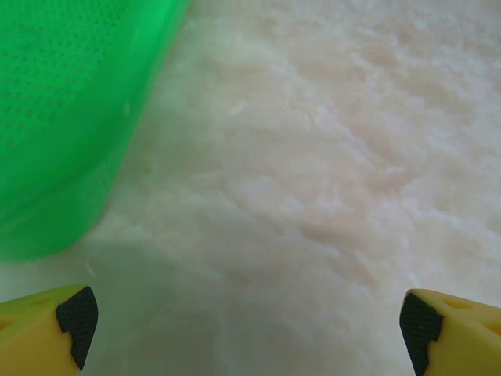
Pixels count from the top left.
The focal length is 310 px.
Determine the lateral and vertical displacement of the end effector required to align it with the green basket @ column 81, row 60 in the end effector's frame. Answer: 0.119 m left, then 0.060 m up
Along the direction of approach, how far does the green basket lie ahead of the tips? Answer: 0.164 m
